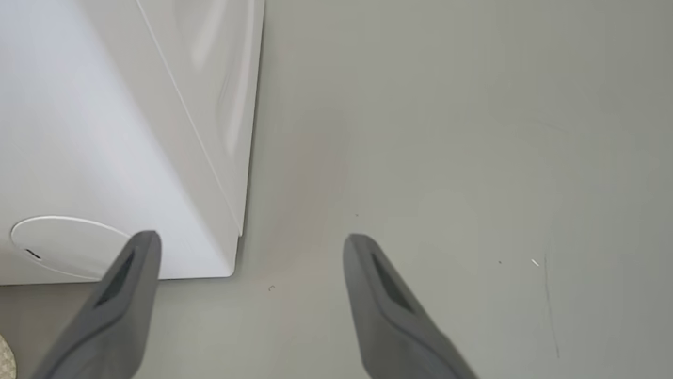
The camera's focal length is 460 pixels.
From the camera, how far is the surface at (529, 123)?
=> 43.3 cm
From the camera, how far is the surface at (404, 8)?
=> 55.3 cm
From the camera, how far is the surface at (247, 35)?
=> 45.4 cm
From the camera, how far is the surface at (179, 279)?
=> 37.5 cm
